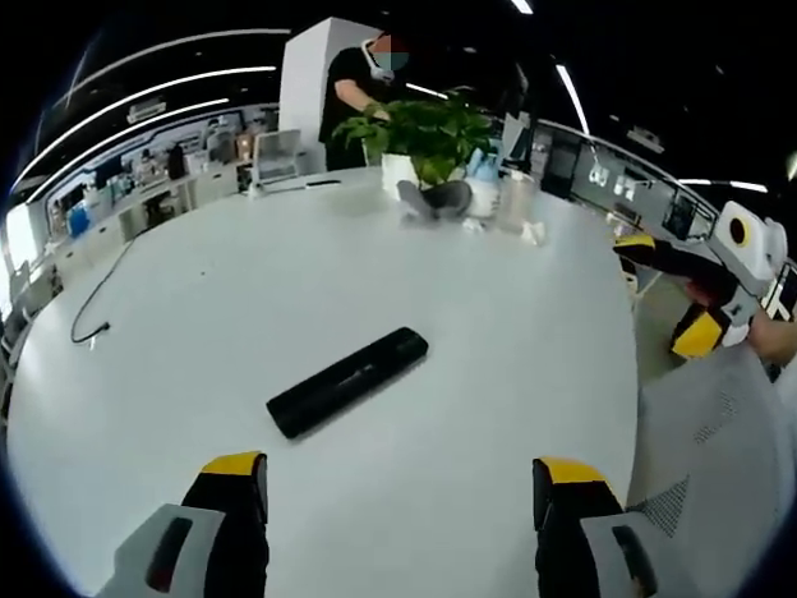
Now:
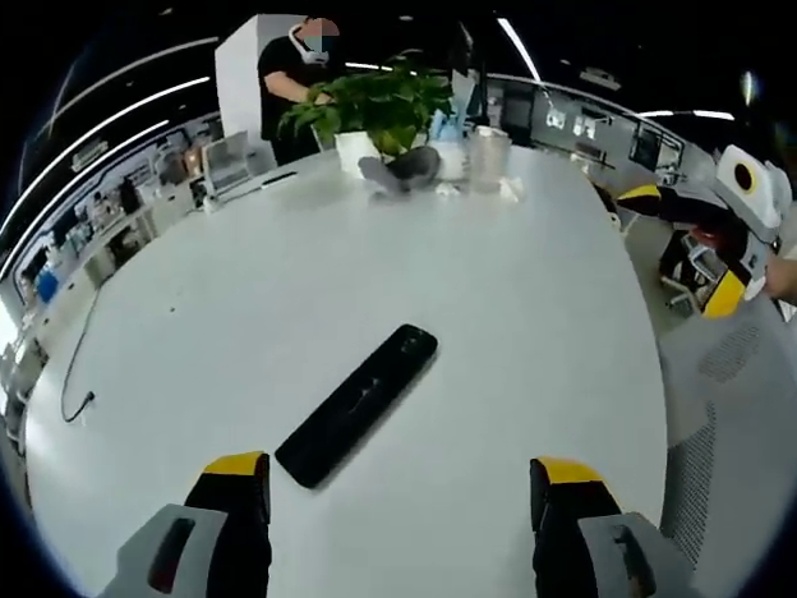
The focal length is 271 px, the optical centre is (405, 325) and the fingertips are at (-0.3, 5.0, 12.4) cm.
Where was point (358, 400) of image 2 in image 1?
[350, 376]
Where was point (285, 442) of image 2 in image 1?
[278, 396]
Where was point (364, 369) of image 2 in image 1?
[361, 354]
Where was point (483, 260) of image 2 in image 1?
[490, 289]
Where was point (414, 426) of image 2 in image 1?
[392, 409]
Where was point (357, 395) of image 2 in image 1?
[350, 372]
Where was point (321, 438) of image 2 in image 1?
[311, 400]
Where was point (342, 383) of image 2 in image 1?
[341, 361]
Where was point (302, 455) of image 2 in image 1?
[291, 411]
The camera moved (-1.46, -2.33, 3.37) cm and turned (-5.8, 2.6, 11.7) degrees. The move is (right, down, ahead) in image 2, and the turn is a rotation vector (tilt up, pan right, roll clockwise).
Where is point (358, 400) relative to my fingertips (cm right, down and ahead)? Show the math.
Match in image 1: (350, 376)
Lens distortion: small
With the camera's turn undone = (350, 376) rotated by (5.8, -2.6, -11.7) degrees = (347, 360)
Parallax in y = 360 - 400 = -40 px
Pixels from centre = 360 - 325 = 35 px
Depth = (focal length * move down - pixels from centre * move ahead) / parallax = (271 * (-2.33) - 35 * 3.37) / (-40) = (-631.43 - 117.95) / (-40) = -749.38 / (-40) = 18.7 cm
Right of the camera ~ -3.4 cm
Down from the camera ~ 5.4 cm
From the fingertips = (right, down, depth) - fingertips = (-3.4, 5.4, 18.7) - (-0.3, 5.0, 12.4) = (-3.1, 0.4, 6.3) cm
Between the fingers? no
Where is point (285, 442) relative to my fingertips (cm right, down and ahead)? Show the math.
Match in image 1: (278, 396)
Lens distortion: too large to triangulate
Estimated depth ~ 16.2 cm
Right of the camera ~ -8.3 cm
Down from the camera ~ 8.1 cm
From the fingertips = (right, down, depth) - fingertips = (-8.3, 8.1, 16.2) - (-0.3, 5.0, 12.4) = (-8.0, 3.1, 3.8) cm
Between the fingers? no
